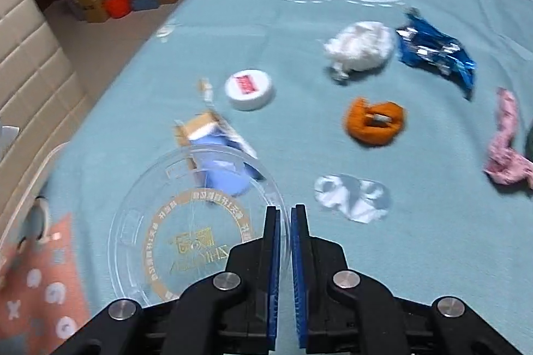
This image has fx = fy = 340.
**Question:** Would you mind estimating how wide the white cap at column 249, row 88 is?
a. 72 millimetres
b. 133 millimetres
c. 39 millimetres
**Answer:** c

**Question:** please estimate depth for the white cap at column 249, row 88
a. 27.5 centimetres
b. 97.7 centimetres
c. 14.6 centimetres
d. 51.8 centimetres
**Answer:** a

